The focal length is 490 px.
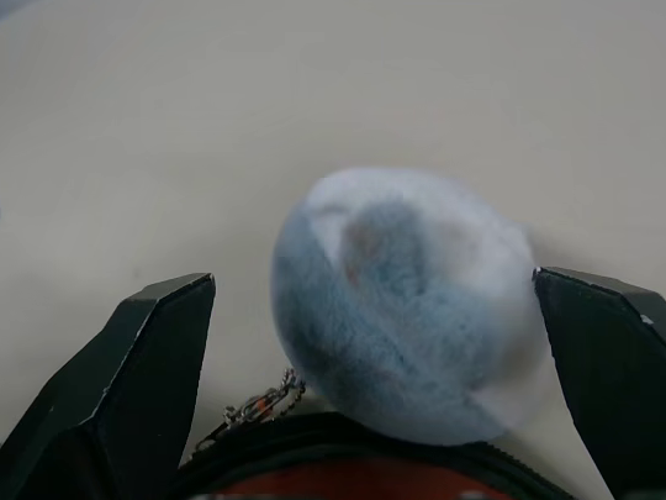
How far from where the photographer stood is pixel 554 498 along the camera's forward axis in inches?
4.51

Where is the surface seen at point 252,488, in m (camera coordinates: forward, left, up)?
(0.140, 0.023, -0.068)

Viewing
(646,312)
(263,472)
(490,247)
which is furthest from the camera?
(263,472)

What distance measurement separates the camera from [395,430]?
10.8 cm

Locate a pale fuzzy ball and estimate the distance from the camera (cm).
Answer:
[424,337], 9.8 cm

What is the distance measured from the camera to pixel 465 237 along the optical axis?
4.01 inches

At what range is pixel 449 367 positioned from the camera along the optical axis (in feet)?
0.320

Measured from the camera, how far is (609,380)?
3.06 inches

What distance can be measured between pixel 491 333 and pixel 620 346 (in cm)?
2.6

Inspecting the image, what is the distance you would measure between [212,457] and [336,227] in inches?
3.55

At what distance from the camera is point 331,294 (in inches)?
4.12

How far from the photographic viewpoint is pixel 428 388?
99 mm

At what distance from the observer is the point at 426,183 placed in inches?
3.91

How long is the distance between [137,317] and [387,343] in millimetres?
50

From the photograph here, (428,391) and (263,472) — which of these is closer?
(428,391)

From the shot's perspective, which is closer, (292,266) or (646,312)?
(646,312)

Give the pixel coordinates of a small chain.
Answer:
(258, 404)

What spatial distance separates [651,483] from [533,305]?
3.8 centimetres

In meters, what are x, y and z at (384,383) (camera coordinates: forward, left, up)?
(0.102, -0.011, -0.028)
